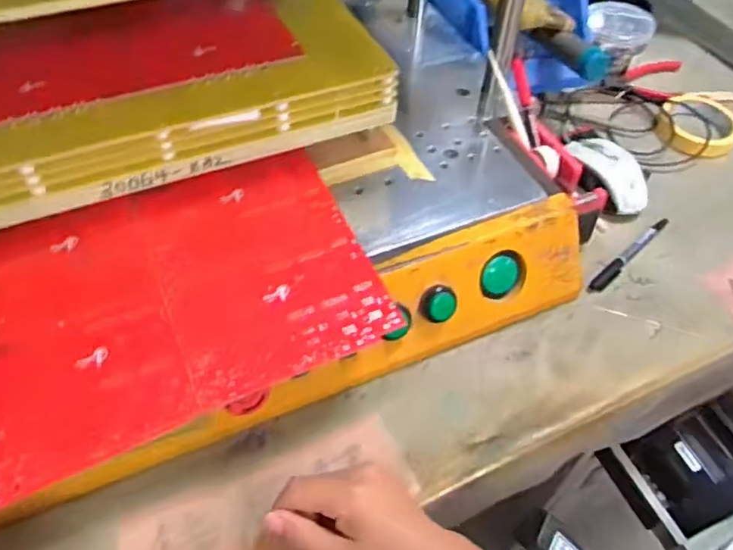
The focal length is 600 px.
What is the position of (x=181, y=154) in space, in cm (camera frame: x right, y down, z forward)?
(-14.3, -9.3, 46.8)

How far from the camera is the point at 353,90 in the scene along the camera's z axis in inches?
19.42

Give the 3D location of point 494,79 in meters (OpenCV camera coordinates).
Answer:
(0.131, -0.200, 0.607)

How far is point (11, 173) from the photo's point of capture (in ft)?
1.40

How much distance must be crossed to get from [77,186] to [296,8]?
0.24 metres

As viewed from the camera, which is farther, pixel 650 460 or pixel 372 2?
pixel 372 2

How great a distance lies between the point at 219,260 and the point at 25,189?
0.14m

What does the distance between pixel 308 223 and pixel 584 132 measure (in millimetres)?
415

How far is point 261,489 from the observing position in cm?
45.8

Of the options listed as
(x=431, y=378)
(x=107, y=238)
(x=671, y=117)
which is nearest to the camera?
(x=107, y=238)

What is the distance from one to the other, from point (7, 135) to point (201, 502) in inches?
11.81

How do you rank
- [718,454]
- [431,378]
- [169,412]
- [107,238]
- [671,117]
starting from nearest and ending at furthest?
1. [169,412]
2. [107,238]
3. [431,378]
4. [718,454]
5. [671,117]

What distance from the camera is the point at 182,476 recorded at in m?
0.46

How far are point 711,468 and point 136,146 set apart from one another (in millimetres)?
617

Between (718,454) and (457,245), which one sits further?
(718,454)

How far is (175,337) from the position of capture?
421 millimetres

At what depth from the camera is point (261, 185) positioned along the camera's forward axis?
0.51 m

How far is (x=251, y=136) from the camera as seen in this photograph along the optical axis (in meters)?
0.48

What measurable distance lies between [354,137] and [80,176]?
0.23 m

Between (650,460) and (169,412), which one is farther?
(650,460)

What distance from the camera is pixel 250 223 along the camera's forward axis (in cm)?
48.5

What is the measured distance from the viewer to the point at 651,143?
719 millimetres

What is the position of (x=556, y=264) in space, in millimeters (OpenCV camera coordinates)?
(172, -10, 537)
